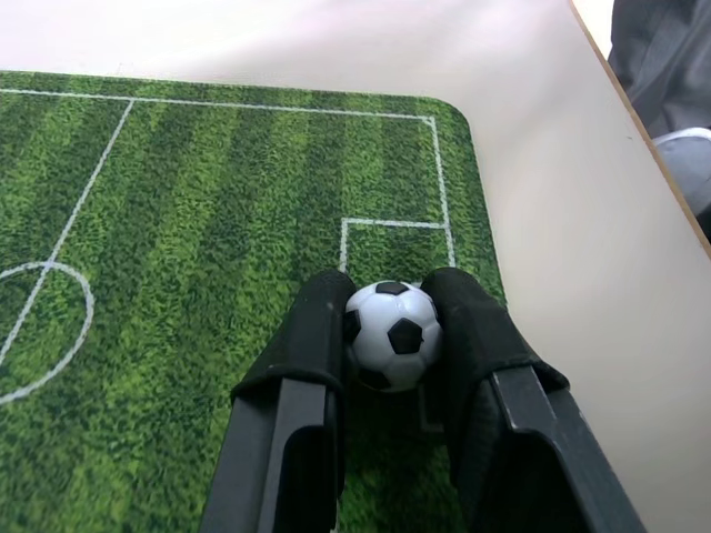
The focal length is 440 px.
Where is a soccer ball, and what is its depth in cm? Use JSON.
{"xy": [391, 333], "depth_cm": 7.7}
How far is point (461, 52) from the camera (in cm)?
17.9
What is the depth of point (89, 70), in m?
0.166
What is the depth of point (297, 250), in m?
0.117
